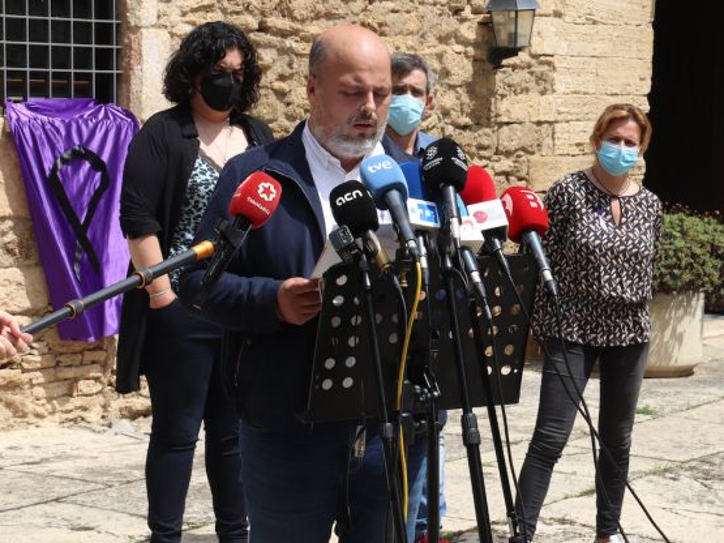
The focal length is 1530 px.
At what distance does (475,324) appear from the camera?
3660 mm

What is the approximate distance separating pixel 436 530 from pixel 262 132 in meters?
2.44

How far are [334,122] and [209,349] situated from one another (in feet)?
5.33

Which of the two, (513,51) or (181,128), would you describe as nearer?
(181,128)

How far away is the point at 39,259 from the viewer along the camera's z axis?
8246mm

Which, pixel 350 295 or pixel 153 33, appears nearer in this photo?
pixel 350 295

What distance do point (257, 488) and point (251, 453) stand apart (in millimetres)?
97

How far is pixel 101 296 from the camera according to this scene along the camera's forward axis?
128 inches

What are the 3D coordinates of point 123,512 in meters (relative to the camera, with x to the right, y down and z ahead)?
(-1.01, 1.02, 6.45)

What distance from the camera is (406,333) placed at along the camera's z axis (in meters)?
3.49

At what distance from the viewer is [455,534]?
6216mm

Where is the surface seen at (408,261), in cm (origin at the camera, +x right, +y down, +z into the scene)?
(11, -2, 347)

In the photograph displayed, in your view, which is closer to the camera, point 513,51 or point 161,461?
point 161,461

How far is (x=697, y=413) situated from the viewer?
928 cm

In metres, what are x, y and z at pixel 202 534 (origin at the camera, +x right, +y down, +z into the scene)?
(-0.64, 1.05, 6.08)

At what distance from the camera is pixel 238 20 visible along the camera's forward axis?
9055mm

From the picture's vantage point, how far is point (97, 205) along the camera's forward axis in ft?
27.2

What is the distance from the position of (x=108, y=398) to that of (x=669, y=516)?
341cm

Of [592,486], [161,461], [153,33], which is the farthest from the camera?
[153,33]

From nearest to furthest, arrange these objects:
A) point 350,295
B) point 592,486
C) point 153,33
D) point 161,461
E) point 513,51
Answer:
point 350,295
point 161,461
point 592,486
point 153,33
point 513,51

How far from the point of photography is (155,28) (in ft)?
28.5

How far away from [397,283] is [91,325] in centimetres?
517

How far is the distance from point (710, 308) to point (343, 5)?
18.5 ft
